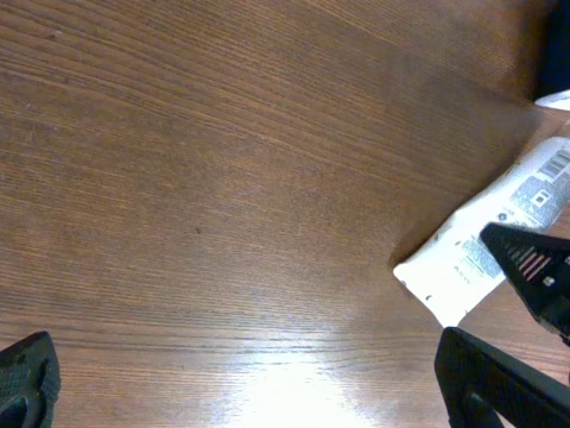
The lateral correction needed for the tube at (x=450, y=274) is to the right.
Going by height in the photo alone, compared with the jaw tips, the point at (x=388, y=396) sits lower.
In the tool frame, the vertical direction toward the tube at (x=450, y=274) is down.
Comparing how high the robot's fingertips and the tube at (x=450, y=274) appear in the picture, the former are lower.
